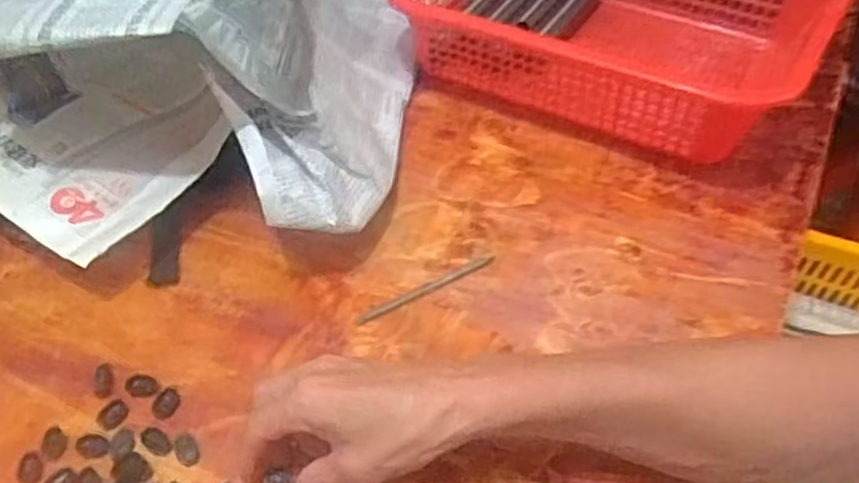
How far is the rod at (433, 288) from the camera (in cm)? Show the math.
Endpoints: (356, 323), (493, 257)
True span ≈ 11.3 cm
Span in the image = √((493 - 356)² + (323 - 257)²) = 152 px
Focal length ≈ 750 px
Distance = focal length · true span / span in the image = 750 · 11.3 / 152 = 55.8 cm
